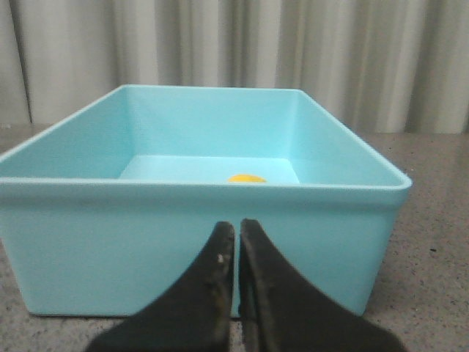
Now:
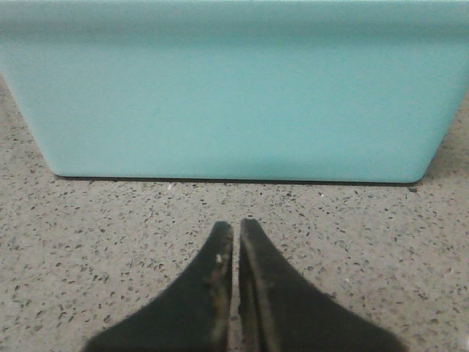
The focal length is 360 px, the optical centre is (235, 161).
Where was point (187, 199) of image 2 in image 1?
hidden
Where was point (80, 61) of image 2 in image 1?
[70, 223]
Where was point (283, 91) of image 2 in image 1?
hidden
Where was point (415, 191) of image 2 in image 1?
hidden
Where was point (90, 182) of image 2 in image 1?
[63, 322]
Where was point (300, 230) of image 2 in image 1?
out of view
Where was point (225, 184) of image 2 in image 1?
hidden
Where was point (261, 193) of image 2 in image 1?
hidden
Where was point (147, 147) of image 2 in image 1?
[121, 291]
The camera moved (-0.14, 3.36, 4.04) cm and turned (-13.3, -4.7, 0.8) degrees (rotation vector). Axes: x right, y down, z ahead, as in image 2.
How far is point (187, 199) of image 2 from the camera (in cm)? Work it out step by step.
In image 1: hidden, so can't triangulate
Depth by eye ≈ 20.8 cm
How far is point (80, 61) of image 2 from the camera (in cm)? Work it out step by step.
In image 1: (70, 223)
Lens distortion: small
With the camera's turn undone = (70, 223) rotated by (13.3, 4.7, -0.8) degrees = (107, 140)
Shift in y = 140 - 61 = 79 px
Pixels from centre = 140 - 161 = -21 px
Depth = (focal length × move down - pixels from centre × move ahead) / shift = (360 × 3.36 - (-21) × 4.04) / 79 = (1209.6 - (-84.84)) / 79 = 1294.44 / 79 = 16.4 cm
